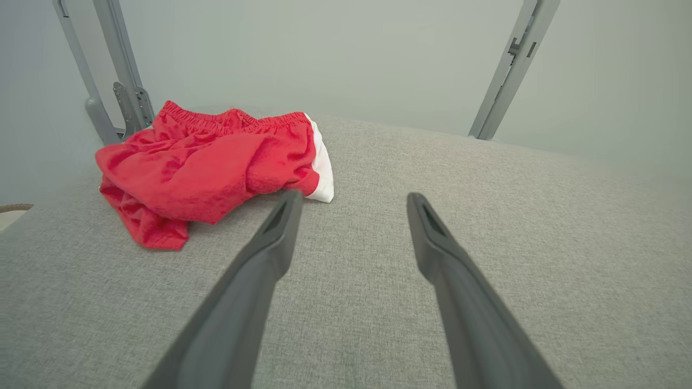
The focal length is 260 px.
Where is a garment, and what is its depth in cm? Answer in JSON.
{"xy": [203, 161], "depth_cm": 22.0}
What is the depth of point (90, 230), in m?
0.20
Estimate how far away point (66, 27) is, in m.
0.53
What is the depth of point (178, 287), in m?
0.18
